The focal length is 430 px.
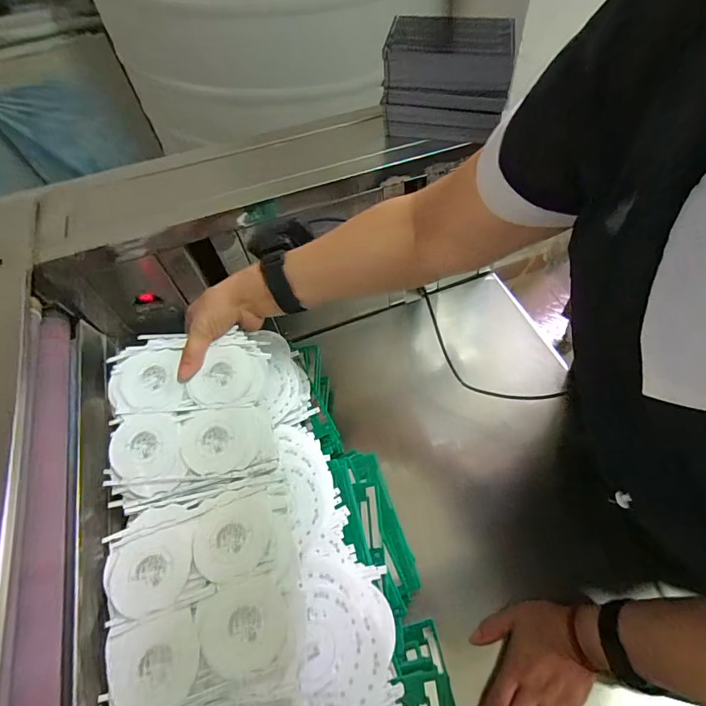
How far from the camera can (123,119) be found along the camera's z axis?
141.4cm

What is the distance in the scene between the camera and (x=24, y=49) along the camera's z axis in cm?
121.0

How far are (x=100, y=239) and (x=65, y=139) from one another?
49.37 inches

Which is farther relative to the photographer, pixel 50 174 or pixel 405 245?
pixel 50 174

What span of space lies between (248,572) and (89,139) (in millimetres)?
1580

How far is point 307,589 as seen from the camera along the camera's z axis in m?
0.42

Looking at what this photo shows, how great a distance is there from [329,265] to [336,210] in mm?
158

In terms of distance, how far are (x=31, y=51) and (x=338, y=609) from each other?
159.9 cm

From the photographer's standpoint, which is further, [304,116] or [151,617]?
[304,116]

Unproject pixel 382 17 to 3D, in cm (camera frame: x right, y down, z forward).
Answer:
(7.2, -77.7, 93.8)

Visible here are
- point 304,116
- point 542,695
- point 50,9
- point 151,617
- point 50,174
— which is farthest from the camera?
point 50,174

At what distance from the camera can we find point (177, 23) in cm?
90.5

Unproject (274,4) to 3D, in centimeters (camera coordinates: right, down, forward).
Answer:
(-15.6, -70.8, 84.0)

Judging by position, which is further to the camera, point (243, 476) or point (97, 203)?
point (97, 203)

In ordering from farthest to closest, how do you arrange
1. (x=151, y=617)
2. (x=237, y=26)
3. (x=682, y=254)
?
1. (x=237, y=26)
2. (x=151, y=617)
3. (x=682, y=254)

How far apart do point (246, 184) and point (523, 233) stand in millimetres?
363

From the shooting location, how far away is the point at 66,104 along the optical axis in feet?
4.31

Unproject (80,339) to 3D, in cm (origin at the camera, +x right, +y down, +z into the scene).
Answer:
(-32.7, -1.8, 54.6)

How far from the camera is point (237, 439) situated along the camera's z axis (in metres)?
0.44

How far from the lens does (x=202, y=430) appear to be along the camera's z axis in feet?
1.47

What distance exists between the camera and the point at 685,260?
182 mm

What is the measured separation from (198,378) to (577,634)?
47.6 cm

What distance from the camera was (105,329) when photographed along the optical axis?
57.6 centimetres
